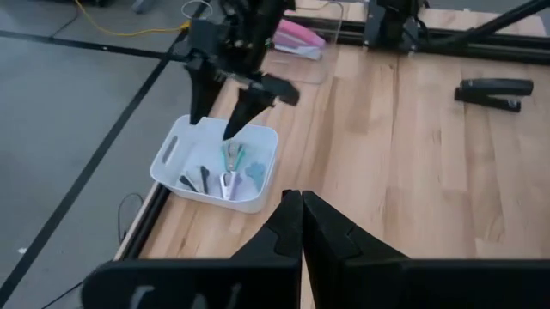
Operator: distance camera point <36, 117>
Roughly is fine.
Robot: Roughly 1.9 m
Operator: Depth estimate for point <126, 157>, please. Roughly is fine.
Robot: Roughly 1.6 m
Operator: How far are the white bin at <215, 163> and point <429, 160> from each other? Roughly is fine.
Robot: Roughly 0.4 m
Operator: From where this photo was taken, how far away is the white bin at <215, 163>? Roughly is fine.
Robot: Roughly 0.5 m
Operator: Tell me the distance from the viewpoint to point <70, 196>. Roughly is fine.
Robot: Roughly 1.5 m
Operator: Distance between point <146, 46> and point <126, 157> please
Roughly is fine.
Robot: Roughly 1.0 m
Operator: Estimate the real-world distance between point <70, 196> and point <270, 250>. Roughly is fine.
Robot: Roughly 1.9 m
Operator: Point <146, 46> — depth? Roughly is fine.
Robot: Roughly 2.2 m
